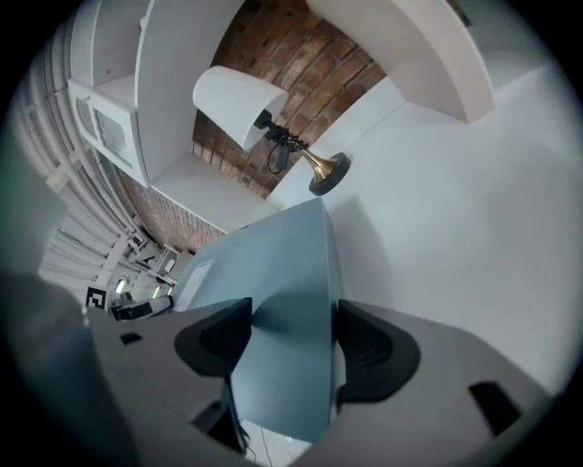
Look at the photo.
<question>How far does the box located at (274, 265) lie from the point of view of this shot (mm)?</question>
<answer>approx. 117 mm</answer>
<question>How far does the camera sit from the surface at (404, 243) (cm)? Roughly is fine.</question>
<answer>approx. 11 cm</answer>
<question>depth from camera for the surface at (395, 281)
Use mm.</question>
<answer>approx. 103 mm</answer>
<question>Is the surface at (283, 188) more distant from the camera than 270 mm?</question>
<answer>yes</answer>
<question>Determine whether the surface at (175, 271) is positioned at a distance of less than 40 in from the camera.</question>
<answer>no</answer>
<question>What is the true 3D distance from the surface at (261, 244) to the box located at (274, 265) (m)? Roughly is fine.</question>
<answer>approx. 0.03 m</answer>
